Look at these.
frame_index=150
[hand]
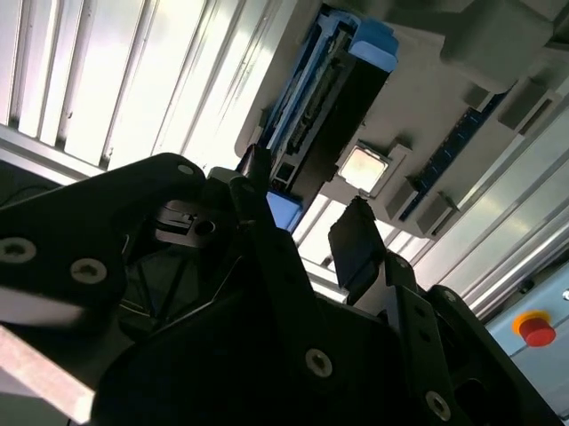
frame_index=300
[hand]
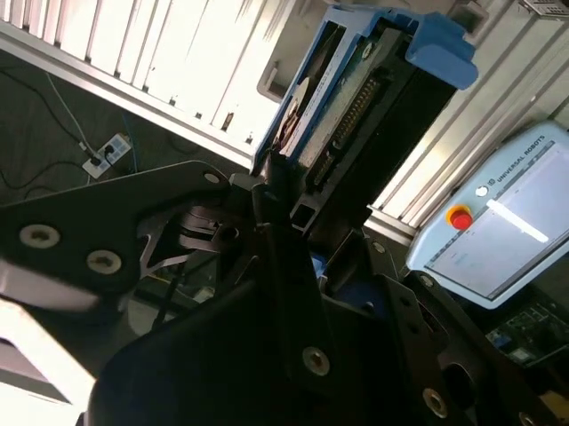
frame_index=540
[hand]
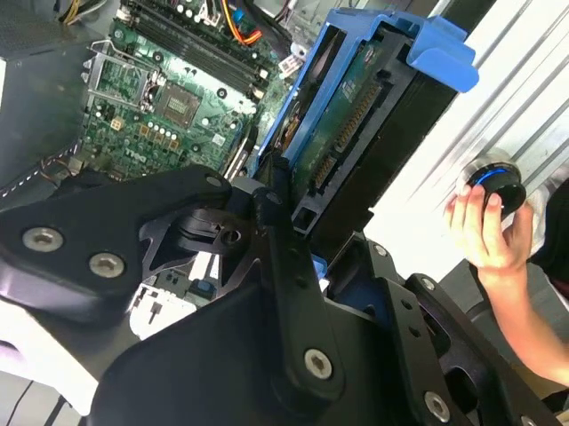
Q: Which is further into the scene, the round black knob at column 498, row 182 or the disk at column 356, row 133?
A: the round black knob
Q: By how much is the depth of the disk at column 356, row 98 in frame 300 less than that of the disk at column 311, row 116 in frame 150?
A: 3.4 cm
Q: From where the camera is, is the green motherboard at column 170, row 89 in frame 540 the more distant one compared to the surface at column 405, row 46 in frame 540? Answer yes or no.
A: yes
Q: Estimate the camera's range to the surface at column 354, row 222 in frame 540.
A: approx. 12.3 cm
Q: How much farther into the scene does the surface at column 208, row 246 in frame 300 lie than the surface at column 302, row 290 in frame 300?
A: approx. 2.7 cm
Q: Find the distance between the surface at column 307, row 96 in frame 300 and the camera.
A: approx. 17.0 cm
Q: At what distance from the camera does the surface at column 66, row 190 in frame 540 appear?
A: approx. 34.9 cm
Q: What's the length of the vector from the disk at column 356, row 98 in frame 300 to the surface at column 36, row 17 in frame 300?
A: approx. 52.1 cm
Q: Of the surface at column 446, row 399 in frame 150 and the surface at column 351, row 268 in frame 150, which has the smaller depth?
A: the surface at column 446, row 399 in frame 150
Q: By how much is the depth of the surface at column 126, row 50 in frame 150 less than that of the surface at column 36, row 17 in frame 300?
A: 17.0 cm
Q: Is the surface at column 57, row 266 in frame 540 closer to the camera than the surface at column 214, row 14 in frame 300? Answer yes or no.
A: yes
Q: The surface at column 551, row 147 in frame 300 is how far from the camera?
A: approx. 48.4 cm
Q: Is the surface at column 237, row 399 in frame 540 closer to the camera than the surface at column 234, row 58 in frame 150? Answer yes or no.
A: yes
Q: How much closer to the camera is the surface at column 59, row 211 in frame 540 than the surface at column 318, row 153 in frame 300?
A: 5.0 cm
